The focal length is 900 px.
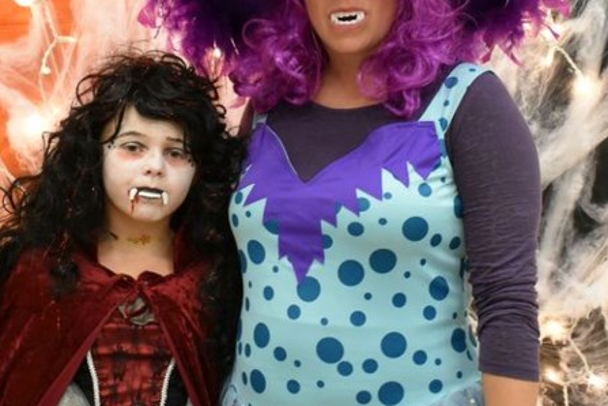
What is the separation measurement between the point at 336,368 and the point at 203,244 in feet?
1.09

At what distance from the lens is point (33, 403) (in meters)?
1.39

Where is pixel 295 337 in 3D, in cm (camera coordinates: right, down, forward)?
(-1, 19, 128)

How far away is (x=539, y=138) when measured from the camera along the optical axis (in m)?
2.02

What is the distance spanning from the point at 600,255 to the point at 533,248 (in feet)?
3.07

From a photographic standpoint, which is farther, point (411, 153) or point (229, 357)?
point (229, 357)

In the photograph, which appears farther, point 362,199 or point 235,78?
point 235,78

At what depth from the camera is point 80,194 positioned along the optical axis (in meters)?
1.42

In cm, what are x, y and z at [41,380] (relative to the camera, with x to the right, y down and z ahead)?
(-40, 27, 139)

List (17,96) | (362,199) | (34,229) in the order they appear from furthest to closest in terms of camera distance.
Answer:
(17,96), (34,229), (362,199)

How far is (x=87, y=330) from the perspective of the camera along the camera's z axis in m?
1.39

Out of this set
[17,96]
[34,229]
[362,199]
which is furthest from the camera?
[17,96]

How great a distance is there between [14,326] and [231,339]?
341mm

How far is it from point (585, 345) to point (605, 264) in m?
0.19

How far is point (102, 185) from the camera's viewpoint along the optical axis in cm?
142

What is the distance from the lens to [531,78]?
6.56 feet

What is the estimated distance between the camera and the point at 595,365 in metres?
2.10

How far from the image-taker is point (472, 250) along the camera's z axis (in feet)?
3.94

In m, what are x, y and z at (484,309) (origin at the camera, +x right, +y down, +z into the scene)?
(0.24, 0.14, 1.19)

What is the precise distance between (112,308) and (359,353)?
396mm

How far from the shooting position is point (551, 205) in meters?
2.05

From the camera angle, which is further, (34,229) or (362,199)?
(34,229)

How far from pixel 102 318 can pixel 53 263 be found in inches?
4.7
